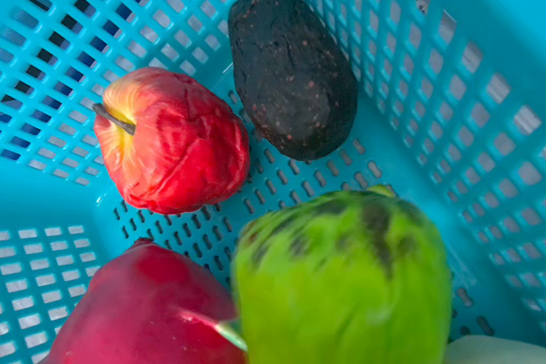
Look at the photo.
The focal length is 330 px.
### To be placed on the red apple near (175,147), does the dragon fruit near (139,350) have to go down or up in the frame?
up

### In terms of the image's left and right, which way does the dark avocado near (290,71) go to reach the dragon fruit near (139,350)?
left

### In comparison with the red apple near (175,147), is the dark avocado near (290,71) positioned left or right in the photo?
right

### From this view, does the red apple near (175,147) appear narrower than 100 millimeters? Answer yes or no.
Yes.

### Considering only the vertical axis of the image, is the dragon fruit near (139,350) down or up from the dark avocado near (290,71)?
down

